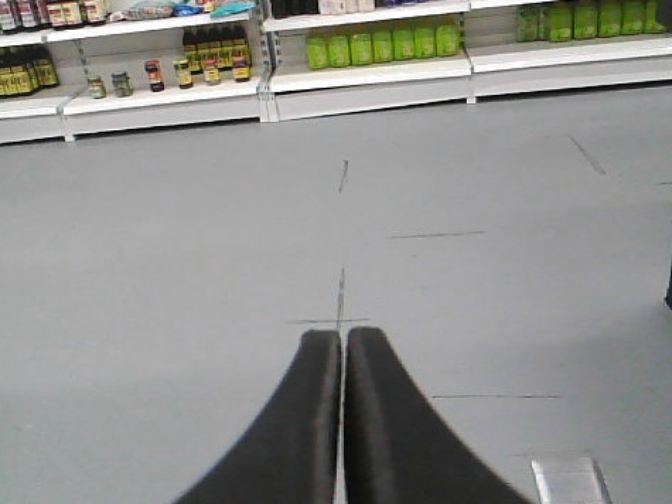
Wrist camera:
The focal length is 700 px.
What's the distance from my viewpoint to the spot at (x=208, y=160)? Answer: Roughly 2.808 metres
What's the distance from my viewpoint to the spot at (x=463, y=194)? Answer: Roughly 2.293 metres
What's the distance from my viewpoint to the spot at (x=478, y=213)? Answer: Roughly 2.164 metres
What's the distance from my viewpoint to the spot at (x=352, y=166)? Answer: Roughly 2.592 metres
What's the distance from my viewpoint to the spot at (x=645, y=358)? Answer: Roughly 1.515 metres
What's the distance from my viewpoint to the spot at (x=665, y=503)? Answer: Roughly 1.210 metres
